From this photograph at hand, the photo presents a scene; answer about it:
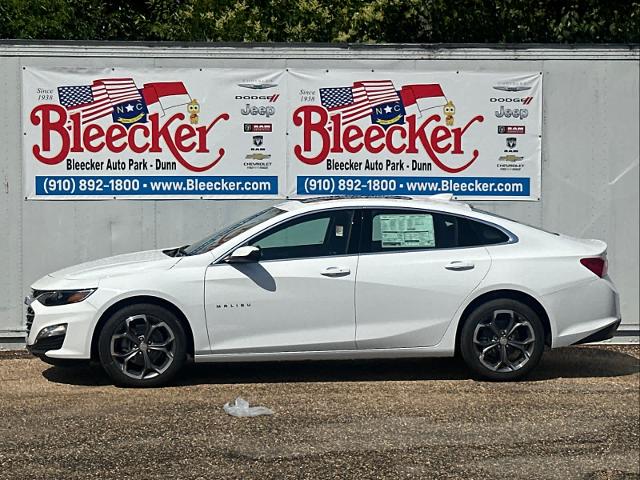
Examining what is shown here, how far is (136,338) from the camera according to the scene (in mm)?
9555

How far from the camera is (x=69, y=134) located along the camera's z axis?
1194 cm

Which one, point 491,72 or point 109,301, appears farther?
point 491,72

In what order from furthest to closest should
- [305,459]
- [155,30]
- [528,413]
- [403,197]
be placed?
[155,30] → [403,197] → [528,413] → [305,459]

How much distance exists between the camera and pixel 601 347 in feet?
39.5

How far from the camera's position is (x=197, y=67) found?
39.4 feet

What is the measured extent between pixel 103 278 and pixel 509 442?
11.9ft

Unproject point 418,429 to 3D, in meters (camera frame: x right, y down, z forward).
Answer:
(0.67, 1.29, 8.15)

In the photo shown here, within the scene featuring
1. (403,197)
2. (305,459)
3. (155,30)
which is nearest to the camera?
(305,459)

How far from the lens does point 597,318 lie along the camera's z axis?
394 inches

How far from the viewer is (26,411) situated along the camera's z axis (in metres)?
8.70

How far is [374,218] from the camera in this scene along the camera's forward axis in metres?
10.1

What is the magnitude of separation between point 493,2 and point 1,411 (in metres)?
11.3

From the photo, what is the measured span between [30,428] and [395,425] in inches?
97.8

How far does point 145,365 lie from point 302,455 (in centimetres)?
254

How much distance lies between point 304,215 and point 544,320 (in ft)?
7.15

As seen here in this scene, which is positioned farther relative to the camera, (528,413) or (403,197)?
(403,197)

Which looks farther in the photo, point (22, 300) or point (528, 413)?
point (22, 300)

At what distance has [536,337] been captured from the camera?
9.88m

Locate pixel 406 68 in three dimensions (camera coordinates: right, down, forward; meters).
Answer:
(0.88, -1.74, 12.16)

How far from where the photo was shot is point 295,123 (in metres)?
12.1

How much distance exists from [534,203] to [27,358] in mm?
5260

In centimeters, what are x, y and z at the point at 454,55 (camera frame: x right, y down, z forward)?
(136, -187, 1217)
